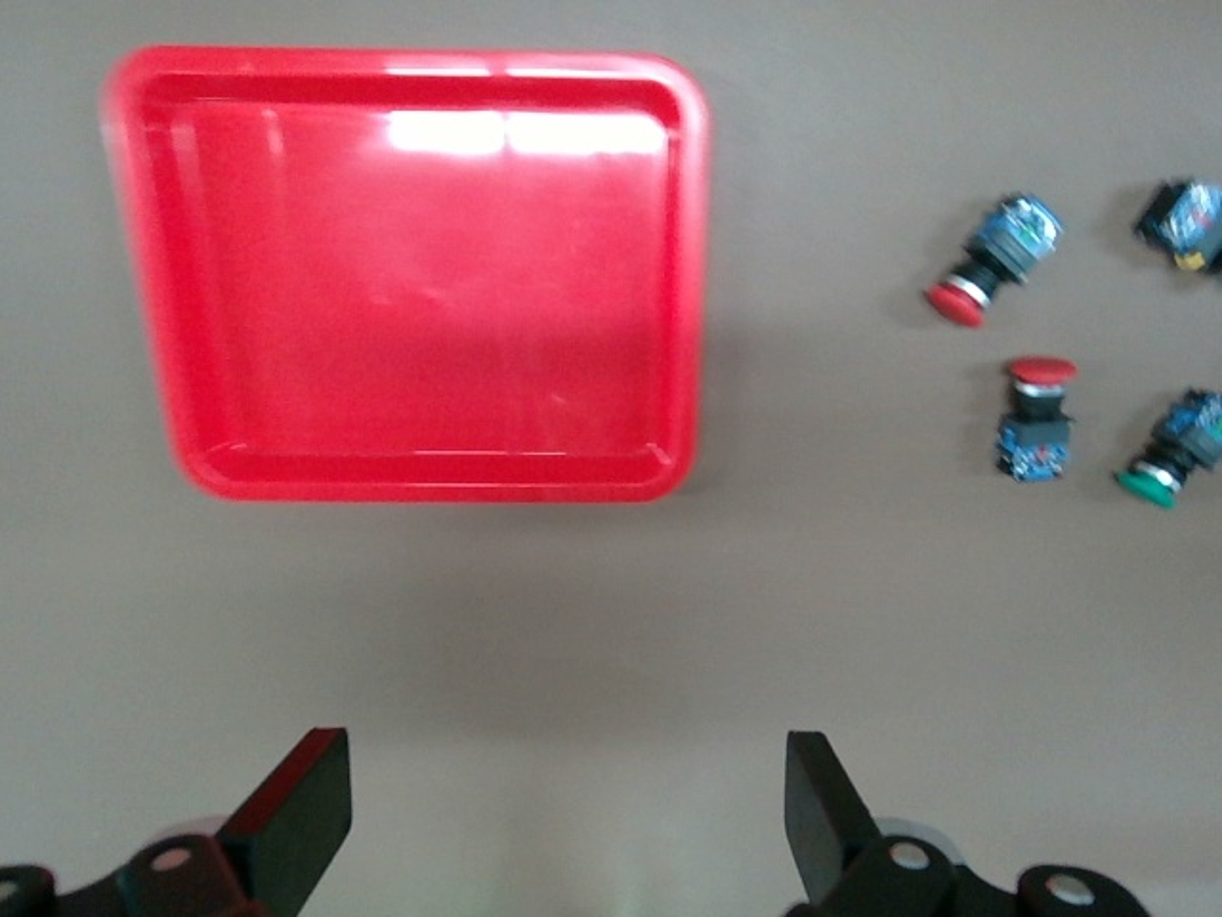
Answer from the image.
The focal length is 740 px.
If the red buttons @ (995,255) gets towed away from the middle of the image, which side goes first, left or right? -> Right.
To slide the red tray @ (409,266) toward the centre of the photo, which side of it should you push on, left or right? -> Left.
